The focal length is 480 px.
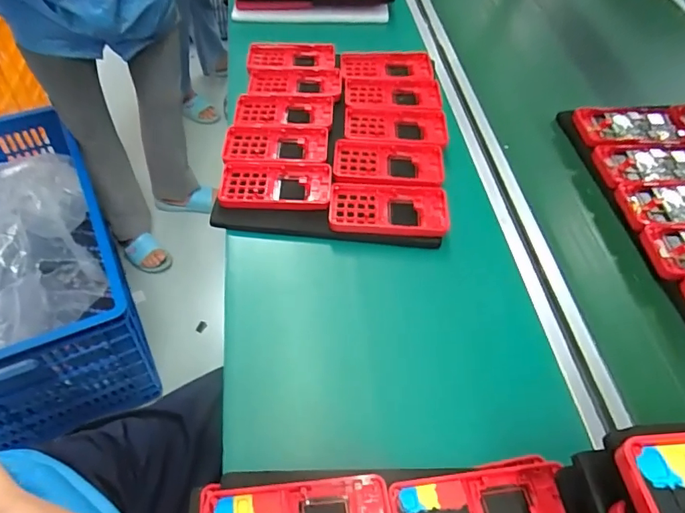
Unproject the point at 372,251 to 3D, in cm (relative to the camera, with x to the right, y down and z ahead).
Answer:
(2.8, -0.3, 53.3)

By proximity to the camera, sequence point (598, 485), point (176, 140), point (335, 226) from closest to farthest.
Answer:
point (598, 485) → point (335, 226) → point (176, 140)

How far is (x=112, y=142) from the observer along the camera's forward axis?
1.22m

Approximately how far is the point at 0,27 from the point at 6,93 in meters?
0.25

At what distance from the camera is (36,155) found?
4.002 feet

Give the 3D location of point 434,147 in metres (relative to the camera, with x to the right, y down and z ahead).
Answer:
(0.104, -0.127, 0.600)

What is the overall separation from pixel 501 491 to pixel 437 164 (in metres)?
0.38

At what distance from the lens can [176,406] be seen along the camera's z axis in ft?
1.89

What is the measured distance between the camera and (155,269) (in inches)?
54.12

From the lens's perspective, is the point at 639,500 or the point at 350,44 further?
the point at 350,44

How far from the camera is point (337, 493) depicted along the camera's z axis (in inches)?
12.62

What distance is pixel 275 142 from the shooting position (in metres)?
0.61

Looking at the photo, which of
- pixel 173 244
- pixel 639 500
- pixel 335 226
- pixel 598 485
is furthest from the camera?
pixel 173 244

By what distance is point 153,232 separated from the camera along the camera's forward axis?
1472 millimetres

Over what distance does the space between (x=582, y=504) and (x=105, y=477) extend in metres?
0.47

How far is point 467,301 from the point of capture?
1.824 ft

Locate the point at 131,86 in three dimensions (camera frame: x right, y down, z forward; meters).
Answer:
(-0.539, -0.425, 1.190)

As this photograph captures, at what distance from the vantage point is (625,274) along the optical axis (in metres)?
0.56

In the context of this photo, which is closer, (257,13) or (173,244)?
(257,13)

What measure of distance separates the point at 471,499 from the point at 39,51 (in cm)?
120.1

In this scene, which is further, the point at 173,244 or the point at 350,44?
the point at 173,244

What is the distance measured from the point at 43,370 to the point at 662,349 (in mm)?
966

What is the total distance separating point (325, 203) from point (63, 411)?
33.78 inches
